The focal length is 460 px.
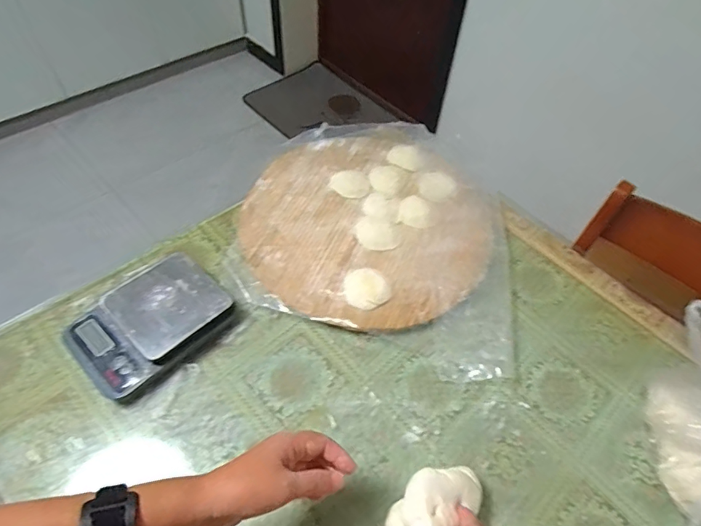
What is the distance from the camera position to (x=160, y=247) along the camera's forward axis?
0.714m

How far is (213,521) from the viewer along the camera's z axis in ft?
1.240

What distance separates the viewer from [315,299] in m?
0.653

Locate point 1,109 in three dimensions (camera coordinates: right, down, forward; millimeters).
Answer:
(-1229, -544, 1726)

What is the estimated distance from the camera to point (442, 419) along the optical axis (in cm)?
57.3

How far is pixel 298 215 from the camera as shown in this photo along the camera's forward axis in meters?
0.746

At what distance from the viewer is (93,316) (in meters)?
0.612

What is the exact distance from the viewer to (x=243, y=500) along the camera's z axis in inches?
14.78

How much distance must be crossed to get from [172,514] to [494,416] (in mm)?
383

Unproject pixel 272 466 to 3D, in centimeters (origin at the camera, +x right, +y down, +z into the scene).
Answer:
(-6.4, 17.1, 39.0)

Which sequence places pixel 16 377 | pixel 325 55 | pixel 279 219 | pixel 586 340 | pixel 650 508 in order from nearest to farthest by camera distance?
pixel 650 508 < pixel 16 377 < pixel 586 340 < pixel 279 219 < pixel 325 55

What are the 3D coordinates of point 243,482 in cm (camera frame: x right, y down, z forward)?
(-8.6, 17.9, 38.0)

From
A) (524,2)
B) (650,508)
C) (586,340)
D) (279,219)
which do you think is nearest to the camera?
(650,508)

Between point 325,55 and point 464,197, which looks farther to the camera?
point 325,55

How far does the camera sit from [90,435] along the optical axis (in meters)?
0.555

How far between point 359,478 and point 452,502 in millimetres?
118

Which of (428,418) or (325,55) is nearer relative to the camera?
(428,418)

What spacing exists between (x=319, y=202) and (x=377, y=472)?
42.1 centimetres

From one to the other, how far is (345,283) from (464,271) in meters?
0.182

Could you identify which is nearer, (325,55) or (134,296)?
(134,296)

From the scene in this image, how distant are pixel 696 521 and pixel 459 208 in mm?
508

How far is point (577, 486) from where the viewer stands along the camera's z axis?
0.528 metres

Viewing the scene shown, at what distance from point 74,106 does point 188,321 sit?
164.0cm
